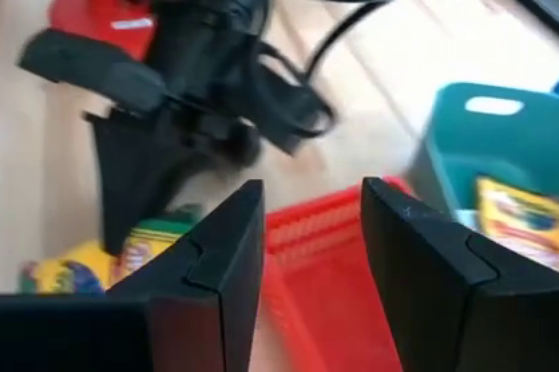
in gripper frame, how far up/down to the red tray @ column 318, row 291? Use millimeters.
143 down
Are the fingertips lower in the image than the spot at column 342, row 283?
no
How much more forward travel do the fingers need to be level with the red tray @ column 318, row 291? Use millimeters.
134
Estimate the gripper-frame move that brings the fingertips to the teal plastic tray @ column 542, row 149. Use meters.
0.218 right / 0.094 down / 0.255 forward
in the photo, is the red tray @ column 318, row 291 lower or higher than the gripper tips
lower
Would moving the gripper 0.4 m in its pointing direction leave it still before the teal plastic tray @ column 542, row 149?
no
